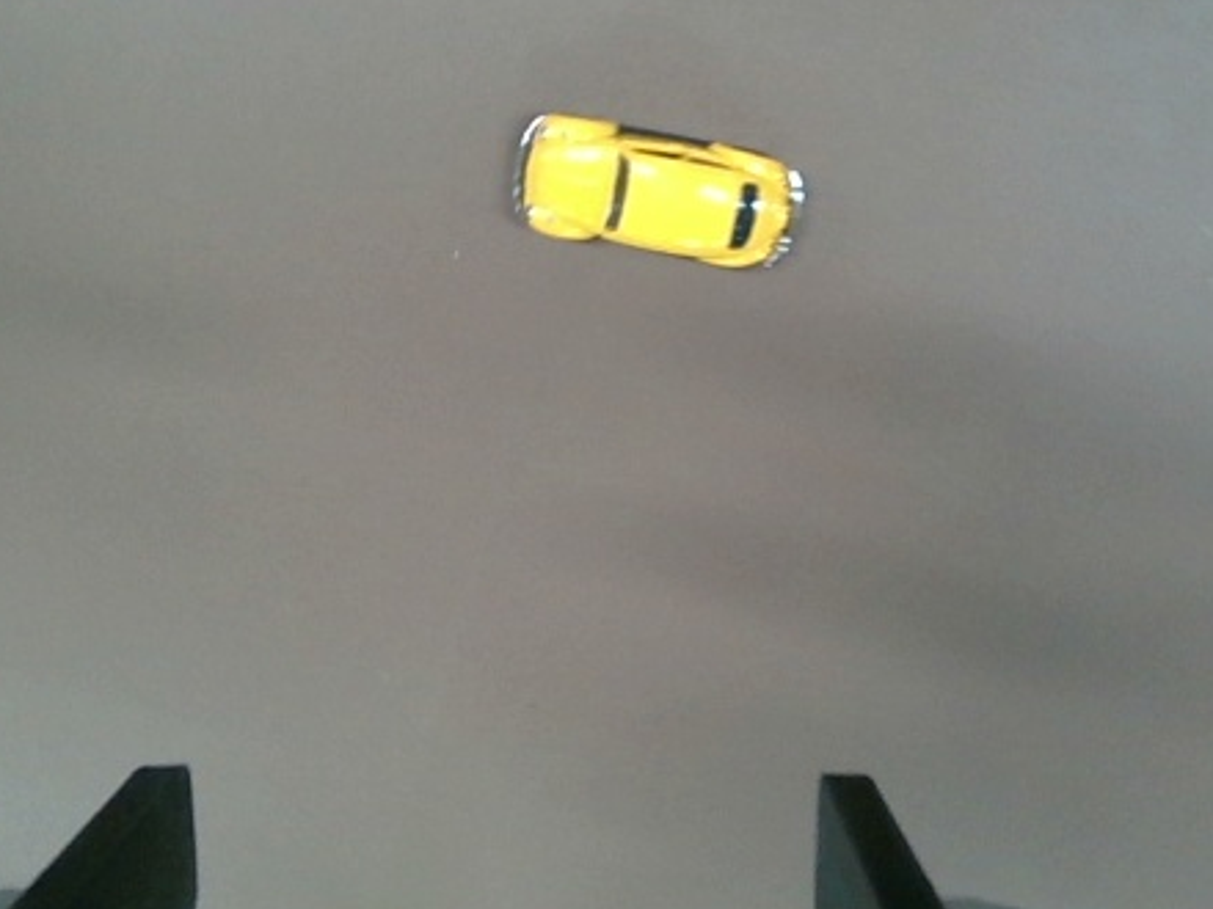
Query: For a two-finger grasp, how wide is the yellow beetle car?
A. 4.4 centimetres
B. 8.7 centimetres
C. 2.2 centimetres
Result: A.
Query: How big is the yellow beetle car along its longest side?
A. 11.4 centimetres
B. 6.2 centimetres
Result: A.
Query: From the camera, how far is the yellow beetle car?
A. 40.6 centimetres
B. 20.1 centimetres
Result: A.
